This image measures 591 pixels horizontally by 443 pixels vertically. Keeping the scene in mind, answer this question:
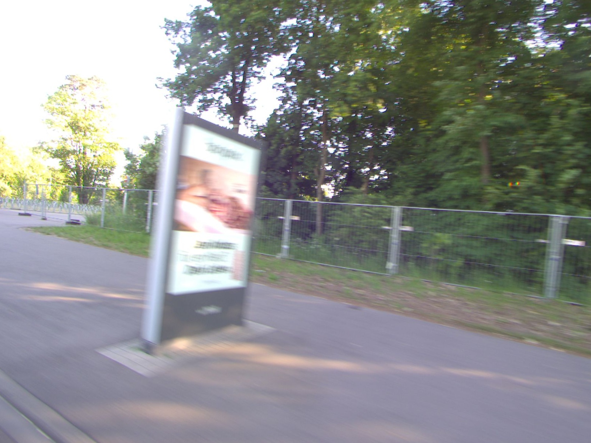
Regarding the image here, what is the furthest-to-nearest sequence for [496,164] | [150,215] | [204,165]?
[150,215] > [496,164] > [204,165]

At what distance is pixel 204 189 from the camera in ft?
13.2

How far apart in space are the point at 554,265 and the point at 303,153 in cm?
1275

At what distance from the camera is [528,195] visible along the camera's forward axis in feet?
31.7

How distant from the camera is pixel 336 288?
25.9 ft

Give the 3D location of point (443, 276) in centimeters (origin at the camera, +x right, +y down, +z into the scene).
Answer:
(398, 142, 976)

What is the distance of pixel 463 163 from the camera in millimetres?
11017

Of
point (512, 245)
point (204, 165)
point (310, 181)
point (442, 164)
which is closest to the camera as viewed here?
point (204, 165)

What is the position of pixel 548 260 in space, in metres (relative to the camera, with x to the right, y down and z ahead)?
(6.04, 0.91, 8.66)

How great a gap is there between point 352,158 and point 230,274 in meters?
12.1

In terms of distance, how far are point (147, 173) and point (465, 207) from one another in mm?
13361

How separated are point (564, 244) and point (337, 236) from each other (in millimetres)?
6168

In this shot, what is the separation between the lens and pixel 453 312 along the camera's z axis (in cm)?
667

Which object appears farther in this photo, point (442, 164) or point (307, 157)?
point (307, 157)

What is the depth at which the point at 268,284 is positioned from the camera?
783 centimetres

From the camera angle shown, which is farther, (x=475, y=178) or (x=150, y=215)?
(x=150, y=215)

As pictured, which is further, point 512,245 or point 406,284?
point 512,245

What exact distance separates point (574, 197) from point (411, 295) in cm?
540

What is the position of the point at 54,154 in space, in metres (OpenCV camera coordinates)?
(-40.17, -10.81, 61.17)

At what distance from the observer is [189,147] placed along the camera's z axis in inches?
149

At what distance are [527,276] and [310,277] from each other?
556 centimetres

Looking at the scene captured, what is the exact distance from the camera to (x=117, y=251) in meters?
10.5

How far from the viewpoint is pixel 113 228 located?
16.6m
